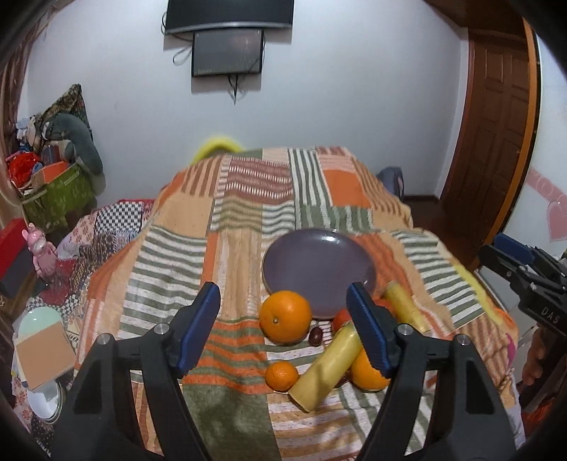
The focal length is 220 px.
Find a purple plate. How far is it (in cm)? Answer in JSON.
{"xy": [319, 262], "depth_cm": 37.4}
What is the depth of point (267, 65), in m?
1.013
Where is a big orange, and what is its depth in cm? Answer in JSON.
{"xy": [285, 316], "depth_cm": 23.9}
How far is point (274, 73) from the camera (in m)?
1.057
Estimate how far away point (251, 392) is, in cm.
19.3
